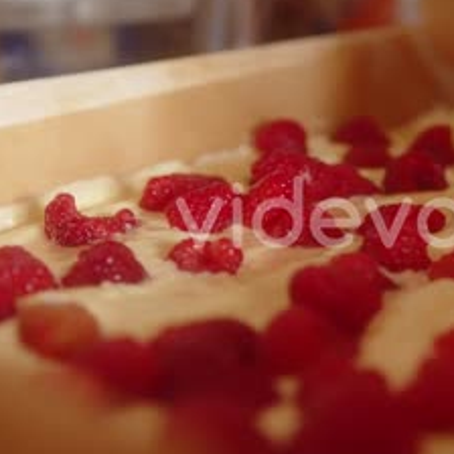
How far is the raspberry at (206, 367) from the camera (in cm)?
21.2
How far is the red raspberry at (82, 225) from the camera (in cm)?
28.6
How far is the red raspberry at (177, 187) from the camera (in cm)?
30.9
